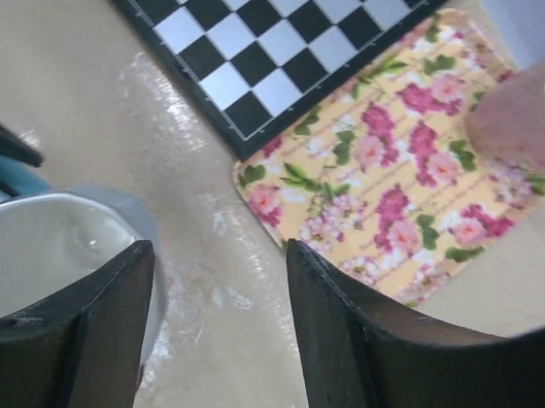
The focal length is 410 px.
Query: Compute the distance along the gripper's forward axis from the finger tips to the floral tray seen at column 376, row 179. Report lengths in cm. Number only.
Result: 19.0
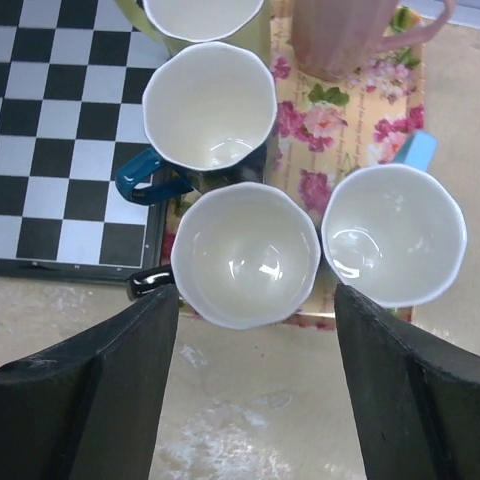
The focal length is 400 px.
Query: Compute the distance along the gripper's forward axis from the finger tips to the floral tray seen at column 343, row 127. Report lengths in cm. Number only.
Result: 22.3
